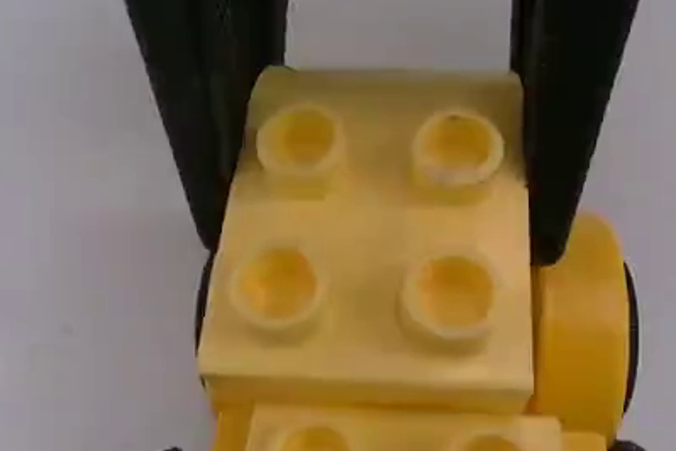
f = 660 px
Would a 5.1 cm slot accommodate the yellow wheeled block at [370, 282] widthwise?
Yes
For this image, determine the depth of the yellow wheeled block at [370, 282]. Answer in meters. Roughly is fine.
0.07
